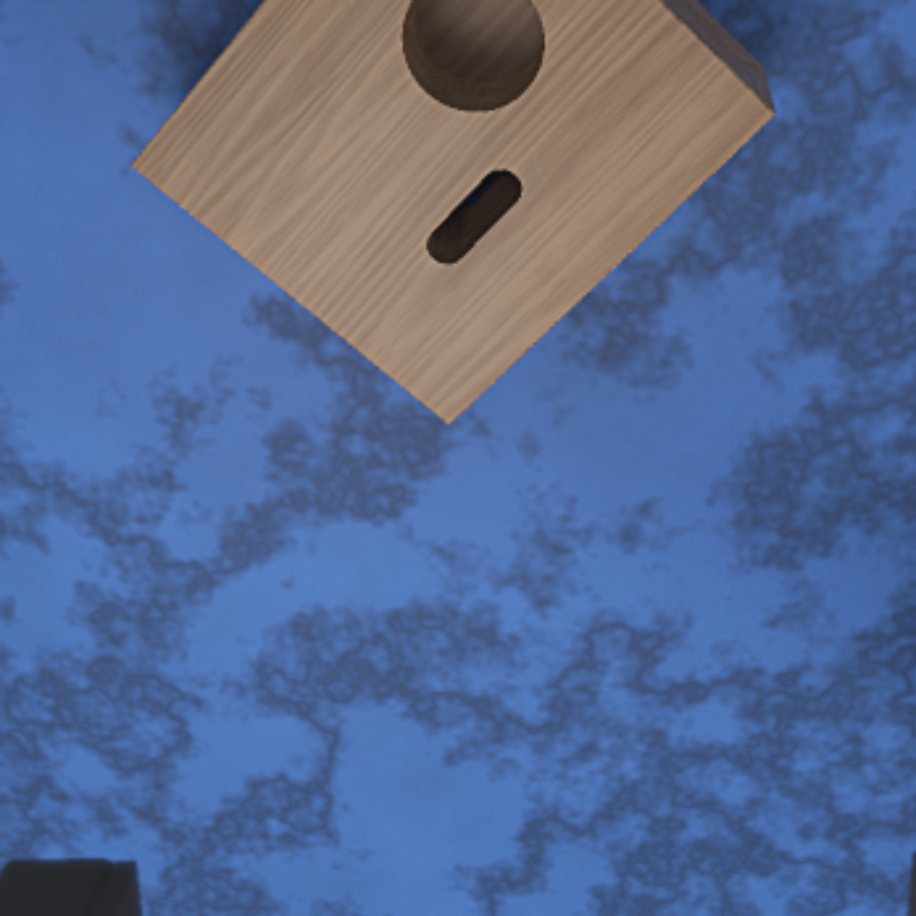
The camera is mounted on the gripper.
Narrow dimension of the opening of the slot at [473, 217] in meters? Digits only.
0.010
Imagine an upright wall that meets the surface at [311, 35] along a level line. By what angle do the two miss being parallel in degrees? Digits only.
90
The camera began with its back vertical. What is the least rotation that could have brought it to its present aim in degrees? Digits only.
59
